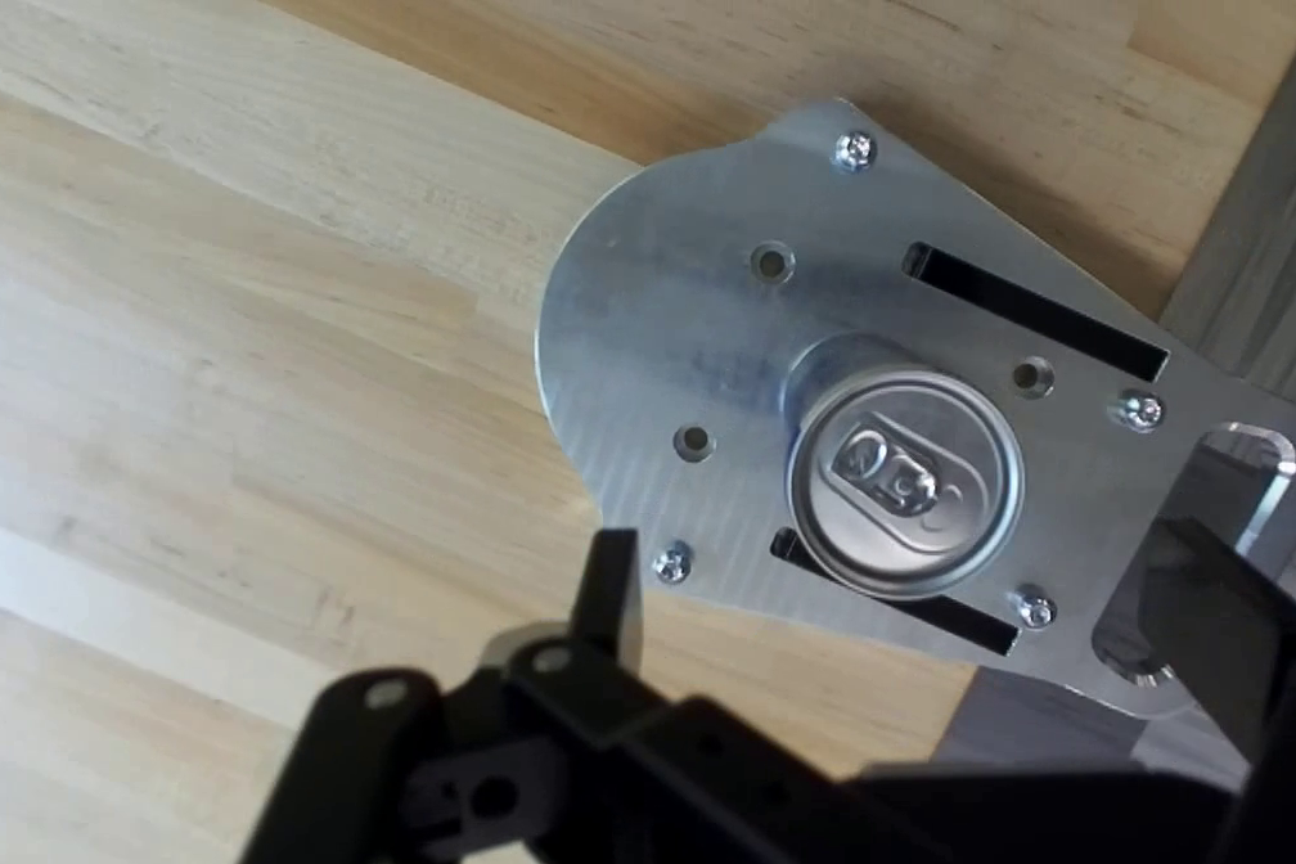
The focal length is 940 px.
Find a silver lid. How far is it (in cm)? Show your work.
Position in the image: (903, 467)
Opposite edges: (788, 482), (1022, 482)
Apparent size = 1022 - 788 = 234 px
Physical size ~ 8.4 cm
Depth = focal length * physical size / apparent size = 940 * 8.4 / 234 = 33.7 cm
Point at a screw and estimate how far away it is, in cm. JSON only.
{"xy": [856, 145], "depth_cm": 32.0}
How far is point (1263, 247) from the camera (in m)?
1.024
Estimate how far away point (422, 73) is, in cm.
34.5
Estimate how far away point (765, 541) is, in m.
0.350
